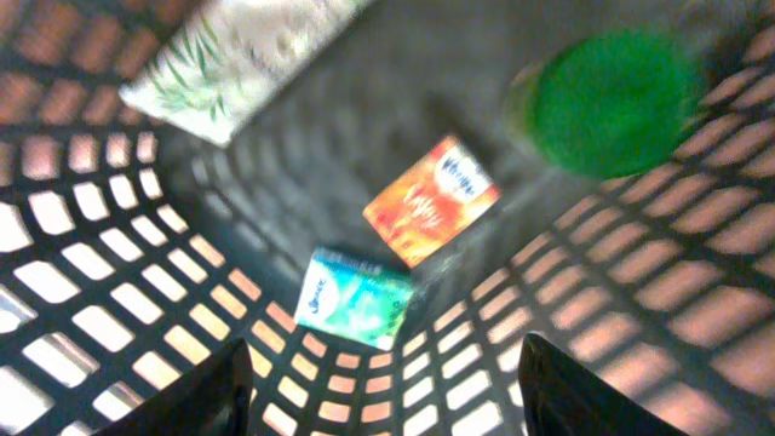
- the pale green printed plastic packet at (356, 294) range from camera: 269 millimeters.
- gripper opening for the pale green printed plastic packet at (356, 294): 73 millimeters.
